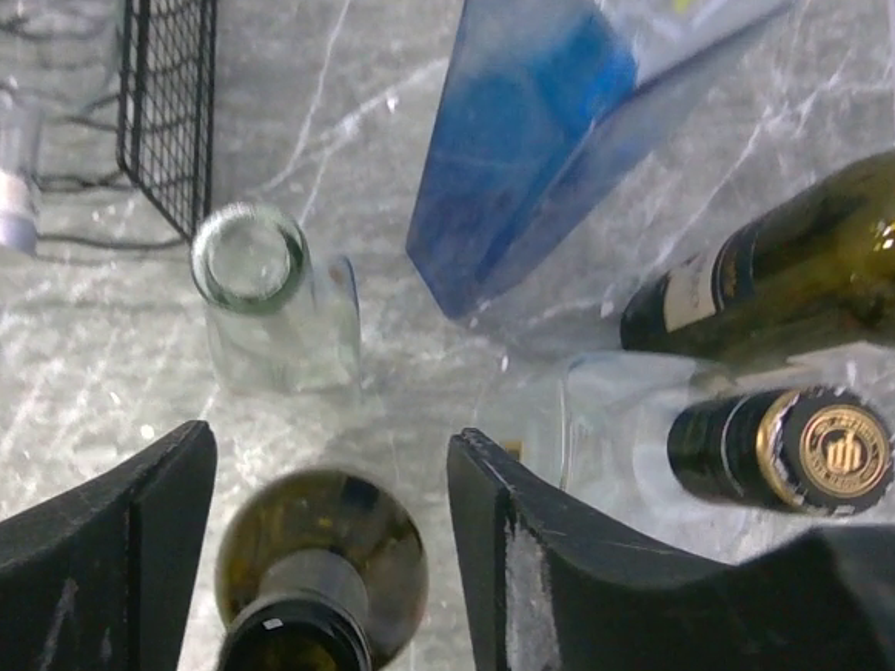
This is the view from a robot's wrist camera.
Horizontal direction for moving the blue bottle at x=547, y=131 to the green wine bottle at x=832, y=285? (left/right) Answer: right
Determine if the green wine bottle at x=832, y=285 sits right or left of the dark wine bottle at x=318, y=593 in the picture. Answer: right
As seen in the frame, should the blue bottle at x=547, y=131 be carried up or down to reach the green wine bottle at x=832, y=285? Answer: down
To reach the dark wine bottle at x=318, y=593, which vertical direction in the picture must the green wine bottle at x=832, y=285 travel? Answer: down
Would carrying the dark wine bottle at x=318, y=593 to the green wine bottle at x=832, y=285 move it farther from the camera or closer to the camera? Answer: farther
